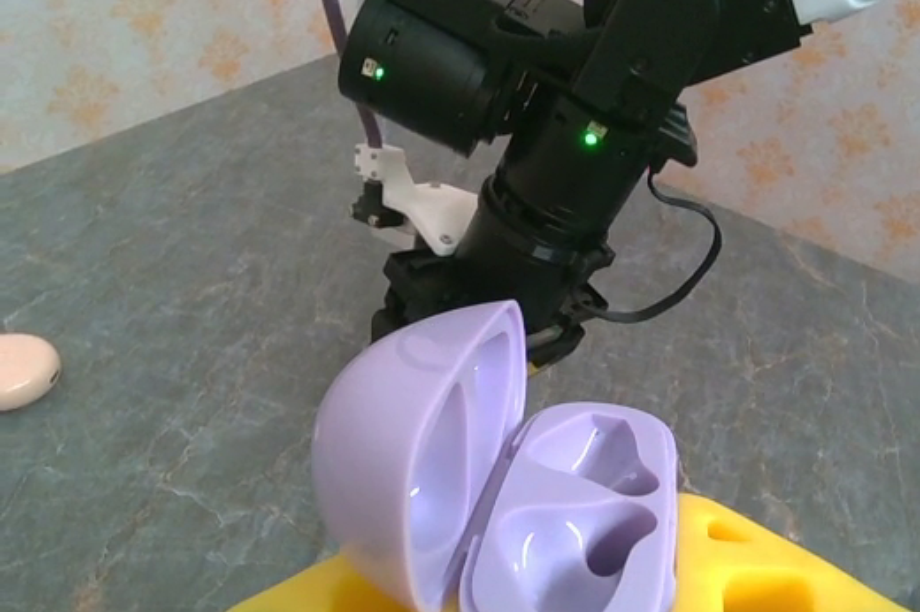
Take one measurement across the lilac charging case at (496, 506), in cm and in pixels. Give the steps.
Physical span: about 3.7 cm
Endpoints: (319, 506), (674, 506)
Span in pixels = 674 - 319 = 355 px
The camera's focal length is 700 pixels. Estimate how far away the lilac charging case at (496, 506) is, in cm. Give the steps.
Depth = focal length * physical span / span in pixels = 700 * 3.7 / 355 = 7.3 cm
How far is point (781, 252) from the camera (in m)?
0.641
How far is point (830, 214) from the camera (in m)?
0.696
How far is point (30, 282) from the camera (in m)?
0.453
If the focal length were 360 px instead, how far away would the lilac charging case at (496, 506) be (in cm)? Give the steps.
Depth = focal length * physical span / span in pixels = 360 * 3.7 / 355 = 3.8 cm
